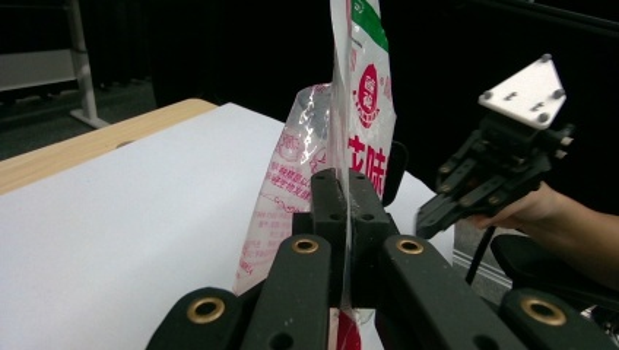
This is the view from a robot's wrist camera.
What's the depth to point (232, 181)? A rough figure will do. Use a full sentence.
From where the picture was taken, point (232, 181) is about 48 centimetres away.
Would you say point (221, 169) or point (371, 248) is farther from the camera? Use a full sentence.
Measured from the camera, the farther of point (221, 169) and point (371, 248) is point (221, 169).
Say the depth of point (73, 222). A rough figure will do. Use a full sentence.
The estimated depth of point (73, 222) from the camera is 35 centimetres.
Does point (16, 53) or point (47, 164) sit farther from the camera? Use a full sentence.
As for point (16, 53) and point (47, 164), the farther away is point (16, 53).
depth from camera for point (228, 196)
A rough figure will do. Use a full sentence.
Measured from the camera, point (228, 196) is 45 centimetres away.
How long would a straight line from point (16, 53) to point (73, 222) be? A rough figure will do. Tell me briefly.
Straight-line distance, point (16, 53) to point (73, 222): 166 centimetres.
